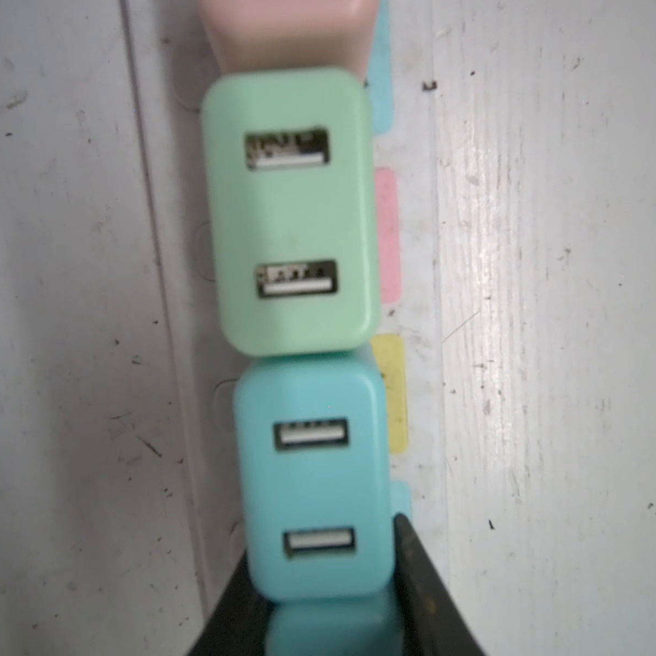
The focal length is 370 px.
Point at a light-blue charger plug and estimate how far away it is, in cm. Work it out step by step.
Location: (333, 633)
Opposite edges: (270, 617), (400, 617)
Size in pixels = 400 - 270 = 130 px
True size: about 2.4 cm
Distance from the camera = focal length * true size / size in pixels = 370 * 2.4 / 130 = 6.8 cm
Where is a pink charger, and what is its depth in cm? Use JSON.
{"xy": [287, 28], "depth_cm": 5.1}
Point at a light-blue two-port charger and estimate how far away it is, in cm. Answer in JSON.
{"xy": [314, 482], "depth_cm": 6.2}
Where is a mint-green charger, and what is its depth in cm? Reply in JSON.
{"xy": [290, 209], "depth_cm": 5.6}
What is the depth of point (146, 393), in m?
0.14
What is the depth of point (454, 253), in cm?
13.1
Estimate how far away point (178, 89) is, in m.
0.10
